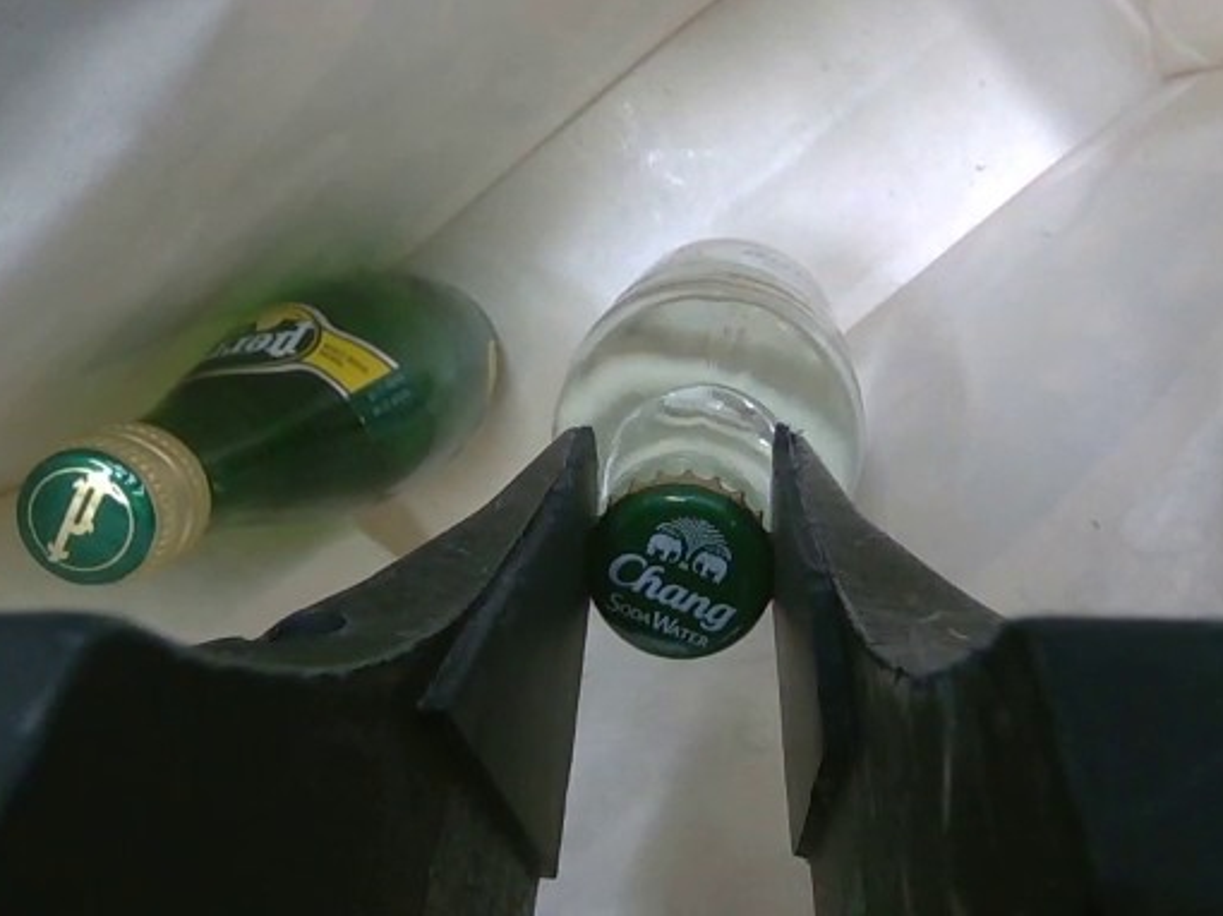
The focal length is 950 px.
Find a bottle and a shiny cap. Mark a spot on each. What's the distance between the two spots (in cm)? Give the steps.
Bottle: at (358, 377), depth ≈ 23.5 cm
Shiny cap: at (118, 502), depth ≈ 16.3 cm
Gap in the image plane ≈ 2.4 cm
Depth gap = 23.5 - 16.3 = 7.2 cm
Total distance = sqrt(gap in the image plane^2 + depth gap^2) = sqrt(2.4^2 + 7.2^2) = 7.6 cm
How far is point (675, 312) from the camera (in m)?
0.18
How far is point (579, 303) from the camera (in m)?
0.34
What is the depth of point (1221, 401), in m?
0.17
